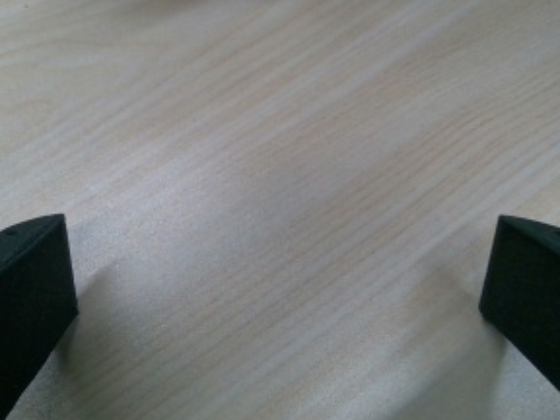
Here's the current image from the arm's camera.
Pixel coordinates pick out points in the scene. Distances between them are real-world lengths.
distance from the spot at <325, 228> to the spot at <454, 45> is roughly 3.0 in
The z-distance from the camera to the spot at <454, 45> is 5.3 in.
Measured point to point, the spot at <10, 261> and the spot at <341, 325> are 2.6 in apart.
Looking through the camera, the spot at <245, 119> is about 4.4 in away.
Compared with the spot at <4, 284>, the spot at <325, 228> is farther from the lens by 1.8 in.
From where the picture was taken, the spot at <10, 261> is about 2.3 in away.
